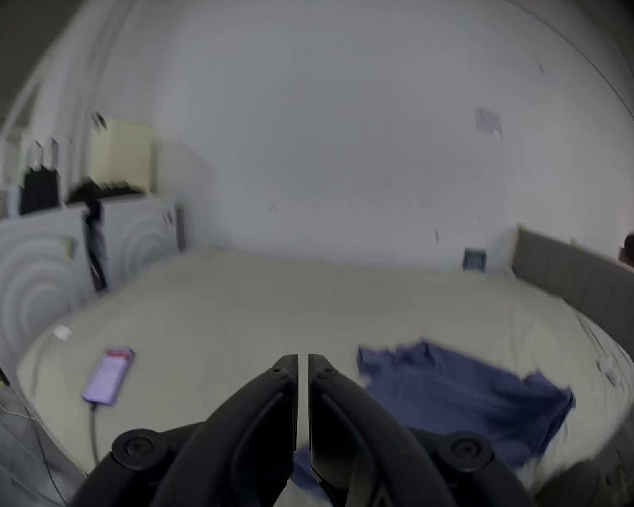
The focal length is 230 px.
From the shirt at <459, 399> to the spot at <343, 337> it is 0.31 m.
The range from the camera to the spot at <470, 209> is 1.17 m.
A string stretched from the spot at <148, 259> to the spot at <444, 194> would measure 1.70 m.
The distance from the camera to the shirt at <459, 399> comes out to 0.33 m.
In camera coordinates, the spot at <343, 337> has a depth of 0.54 m.
